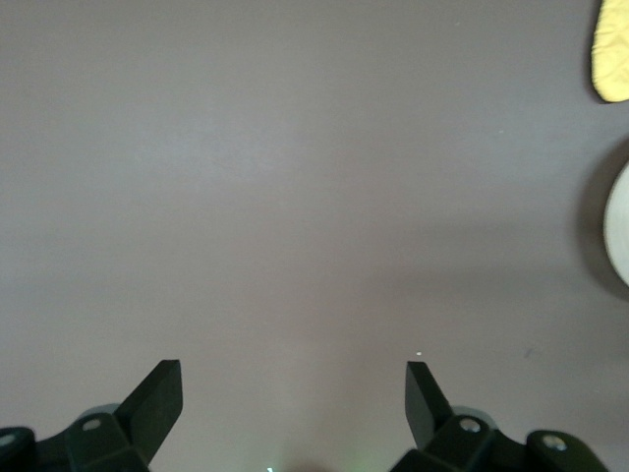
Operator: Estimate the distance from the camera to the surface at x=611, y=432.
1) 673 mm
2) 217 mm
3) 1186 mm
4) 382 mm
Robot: 1
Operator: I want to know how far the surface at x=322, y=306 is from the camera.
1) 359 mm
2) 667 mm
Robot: 2
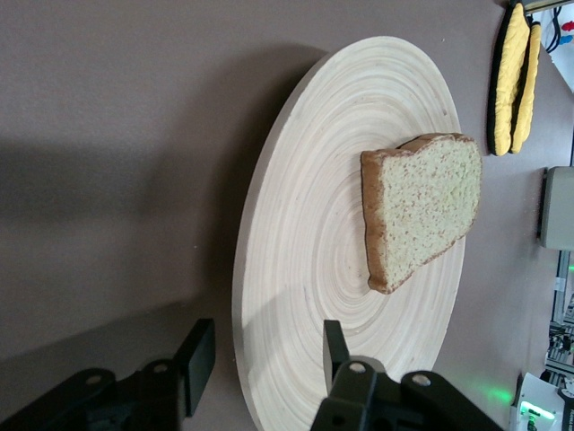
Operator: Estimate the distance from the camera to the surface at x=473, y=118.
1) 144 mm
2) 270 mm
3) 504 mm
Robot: 3
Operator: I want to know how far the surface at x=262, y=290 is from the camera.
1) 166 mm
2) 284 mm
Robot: 1
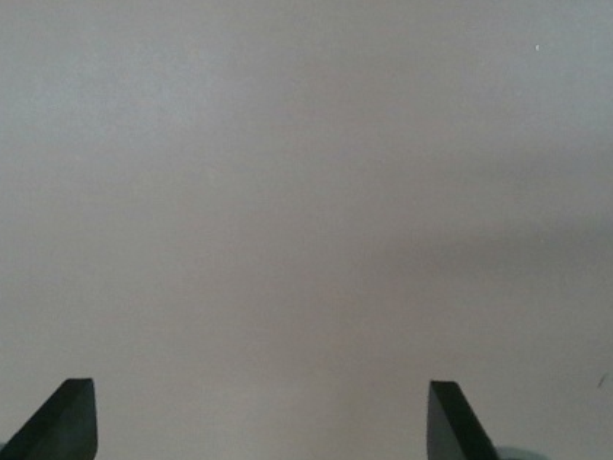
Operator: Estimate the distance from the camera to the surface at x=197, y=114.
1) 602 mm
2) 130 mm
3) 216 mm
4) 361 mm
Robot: 1
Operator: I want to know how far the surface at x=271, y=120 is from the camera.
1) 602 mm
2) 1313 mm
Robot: 1
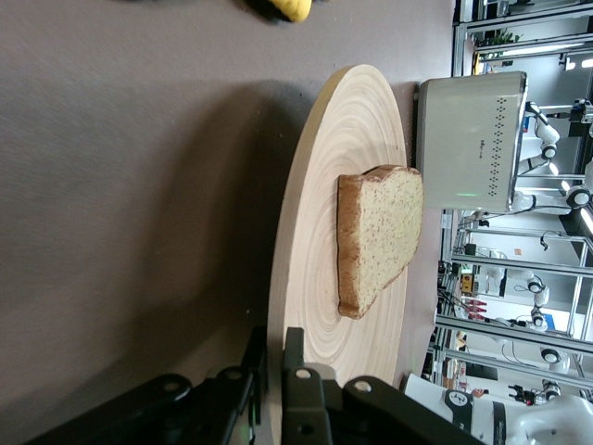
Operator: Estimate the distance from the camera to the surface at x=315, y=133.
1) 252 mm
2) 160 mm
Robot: 2
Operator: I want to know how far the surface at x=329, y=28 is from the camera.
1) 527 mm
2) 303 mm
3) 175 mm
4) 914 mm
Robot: 2
